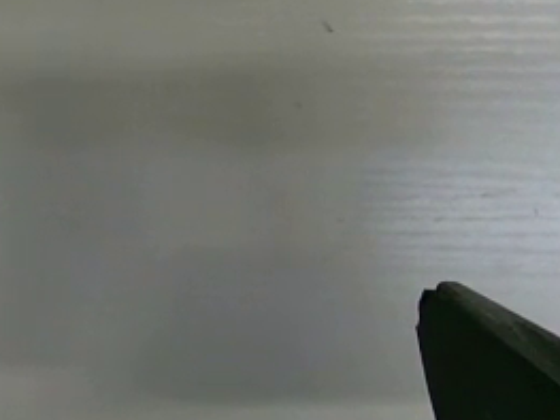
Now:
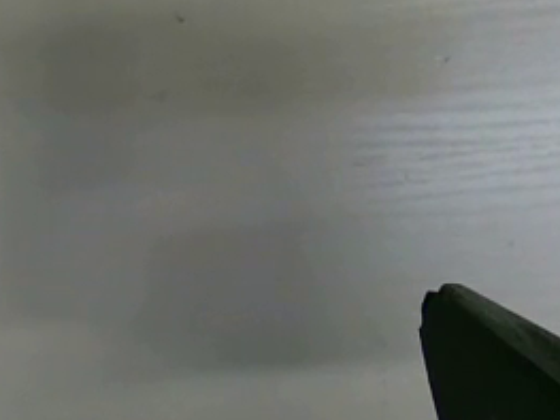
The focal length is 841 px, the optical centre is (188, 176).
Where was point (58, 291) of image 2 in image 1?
[153, 304]
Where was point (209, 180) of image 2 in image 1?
[333, 202]
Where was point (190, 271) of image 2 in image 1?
[297, 296]
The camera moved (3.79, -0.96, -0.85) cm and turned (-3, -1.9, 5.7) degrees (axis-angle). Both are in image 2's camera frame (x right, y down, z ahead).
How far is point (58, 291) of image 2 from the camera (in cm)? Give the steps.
Same point in image 1: (153, 304)
Lens distortion: small
Corrected for the turn = (153, 304) rotated by (3, 1.9, -5.7) degrees = (192, 261)
Parallax in x = 192 − 58 = 134 px
Pixels from centre = 192 − 188 = 4 px
Depth = (focal length × move right − pixels from centre × move ahead) / parallax = (841 × 3.79 − 4 × (-0.85)) / 134 = (3187.39 − (-3.4)) / 134 = 3190.79 / 134 = 23.8 cm
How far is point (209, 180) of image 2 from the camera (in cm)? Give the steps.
Same point in image 1: (333, 202)
Lens distortion: small
Corrected for the turn = (333, 202) rotated by (3, 1.9, -5.7) degrees = (362, 142)
Parallax in x = 362 − 209 = 153 px
Pixels from centre = 362 − 188 = 174 px
Depth = (focal length × move right − pixels from centre × move ahead) / parallax = (841 × 3.79 − 174 × (-0.85)) / 153 = (3187.39 − (-147.9)) / 153 = 3335.29 / 153 = 21.8 cm
